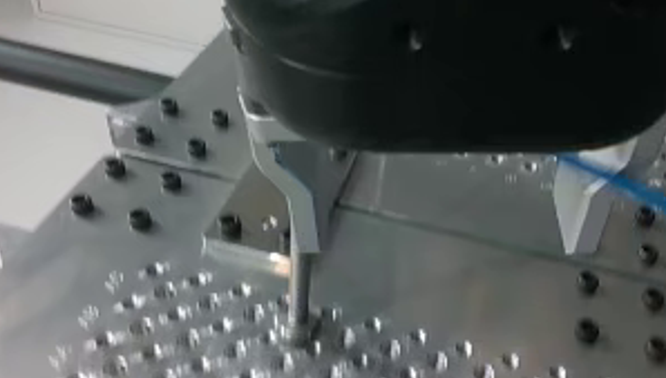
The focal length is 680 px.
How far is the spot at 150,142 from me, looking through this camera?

386 mm

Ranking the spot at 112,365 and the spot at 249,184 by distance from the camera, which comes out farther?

The spot at 249,184

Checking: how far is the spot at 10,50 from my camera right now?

497 mm

